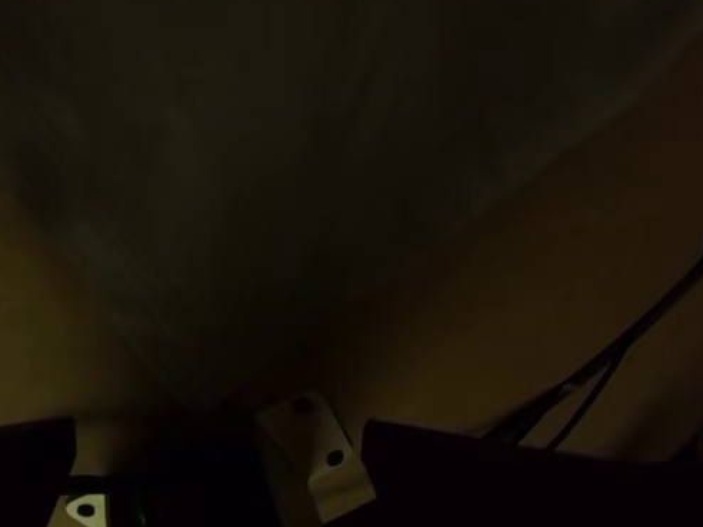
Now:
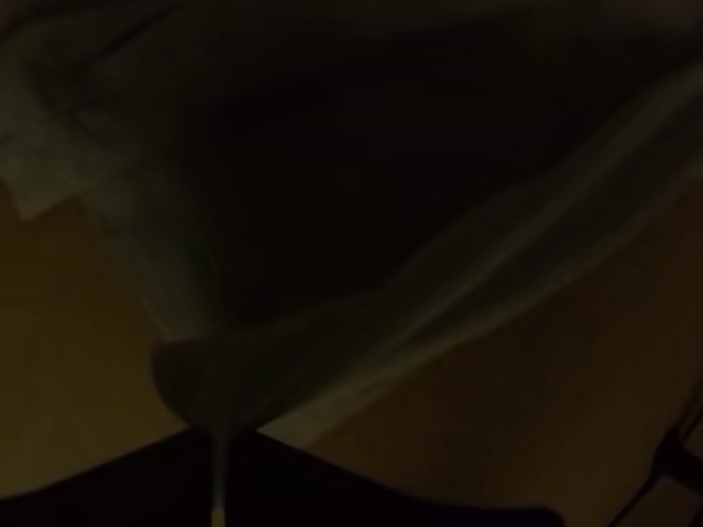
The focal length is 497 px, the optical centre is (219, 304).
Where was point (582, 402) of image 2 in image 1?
[597, 15]
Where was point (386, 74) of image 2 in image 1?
out of view
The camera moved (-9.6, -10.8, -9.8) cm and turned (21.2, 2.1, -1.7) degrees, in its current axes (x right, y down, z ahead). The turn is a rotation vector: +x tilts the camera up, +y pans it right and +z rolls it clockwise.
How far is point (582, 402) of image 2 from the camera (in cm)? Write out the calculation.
Match in image 1: (597, 15)
Lens distortion: too large to triangulate
Estimated depth ≈ 23.9 cm
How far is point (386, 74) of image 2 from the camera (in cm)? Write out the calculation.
Match in image 1: out of view, so can't triangulate
Estimated depth ≈ 14.8 cm
